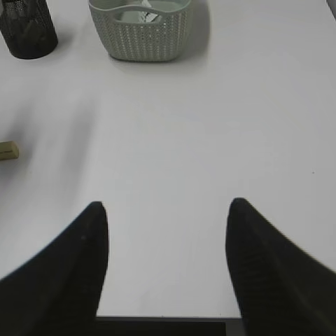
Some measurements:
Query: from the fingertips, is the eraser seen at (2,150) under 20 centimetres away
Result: No
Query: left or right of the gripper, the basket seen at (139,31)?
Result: Left
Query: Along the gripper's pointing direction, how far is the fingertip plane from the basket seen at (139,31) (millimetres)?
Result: 404 millimetres
